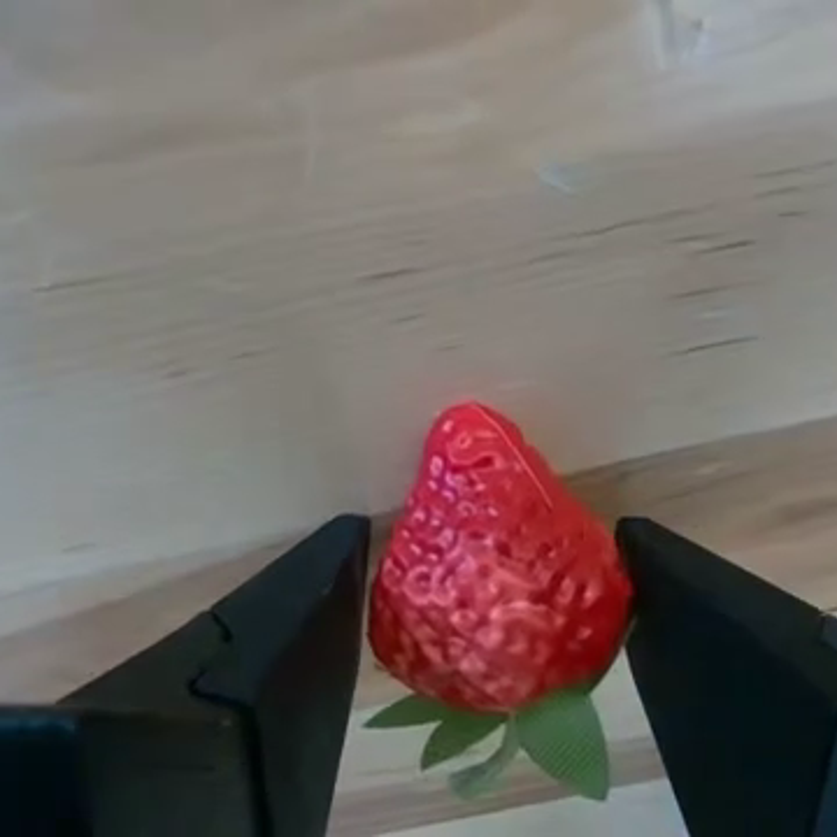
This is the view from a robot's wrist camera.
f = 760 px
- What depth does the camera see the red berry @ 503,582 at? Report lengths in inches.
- 3.2 inches, roughly.
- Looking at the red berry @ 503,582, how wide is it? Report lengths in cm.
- Close to 2.9 centimetres.
